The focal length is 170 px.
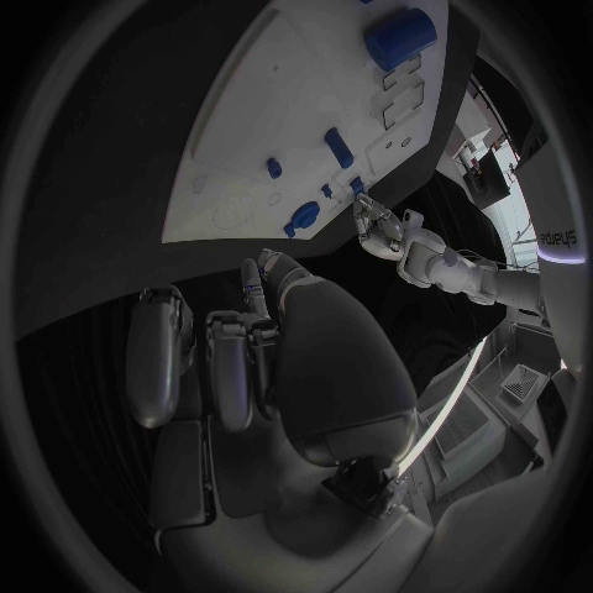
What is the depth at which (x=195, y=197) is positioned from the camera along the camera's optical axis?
150 millimetres

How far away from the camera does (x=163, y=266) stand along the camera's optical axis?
0.711 feet

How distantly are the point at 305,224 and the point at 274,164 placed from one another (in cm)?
19.2

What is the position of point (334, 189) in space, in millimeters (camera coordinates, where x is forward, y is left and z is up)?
(291, -82, 166)

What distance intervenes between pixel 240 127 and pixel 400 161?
368 mm

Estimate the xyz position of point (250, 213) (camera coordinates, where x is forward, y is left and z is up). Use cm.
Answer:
(23.2, 6.2, 10.0)

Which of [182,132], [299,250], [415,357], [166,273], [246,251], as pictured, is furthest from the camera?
[415,357]

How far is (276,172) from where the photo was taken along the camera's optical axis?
14.8cm

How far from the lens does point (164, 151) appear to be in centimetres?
9.4

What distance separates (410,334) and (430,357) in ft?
0.850

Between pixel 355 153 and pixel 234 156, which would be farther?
pixel 355 153

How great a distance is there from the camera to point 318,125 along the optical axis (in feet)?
0.429

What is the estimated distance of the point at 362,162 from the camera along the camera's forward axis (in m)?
0.238

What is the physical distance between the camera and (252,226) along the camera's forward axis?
0.885ft

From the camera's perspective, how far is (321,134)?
143mm

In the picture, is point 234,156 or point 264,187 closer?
point 234,156

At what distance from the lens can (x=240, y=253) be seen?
0.343 metres

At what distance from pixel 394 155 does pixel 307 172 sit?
21.6 cm

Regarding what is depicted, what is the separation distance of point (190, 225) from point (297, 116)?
159 millimetres

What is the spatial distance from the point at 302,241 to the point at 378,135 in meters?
0.325

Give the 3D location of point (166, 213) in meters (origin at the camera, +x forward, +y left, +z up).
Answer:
(0.145, 0.141, 0.075)

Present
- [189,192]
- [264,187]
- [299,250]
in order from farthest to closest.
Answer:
[299,250], [264,187], [189,192]

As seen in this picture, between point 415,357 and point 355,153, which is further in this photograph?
point 415,357
